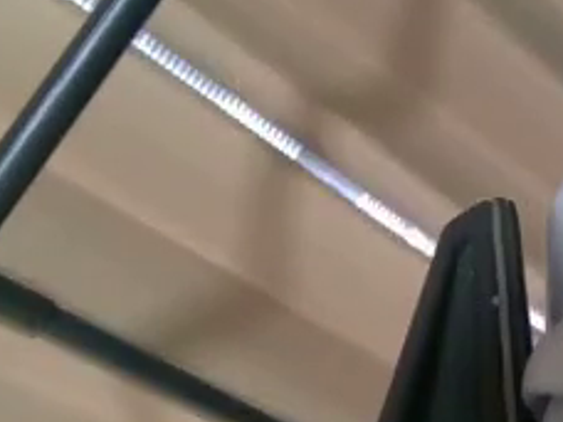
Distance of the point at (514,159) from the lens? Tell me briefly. 786 millimeters, roughly.
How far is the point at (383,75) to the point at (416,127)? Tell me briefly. approx 58 millimeters
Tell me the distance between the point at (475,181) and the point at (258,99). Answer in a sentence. It's about 234 millimeters.
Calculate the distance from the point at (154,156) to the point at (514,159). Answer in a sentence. They're about 345 millimeters apart.
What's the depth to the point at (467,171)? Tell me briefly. 768 millimeters, roughly.
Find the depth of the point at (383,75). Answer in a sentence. I'd say 716 millimeters.
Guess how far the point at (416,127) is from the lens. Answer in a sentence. I'd estimate 739 millimeters.
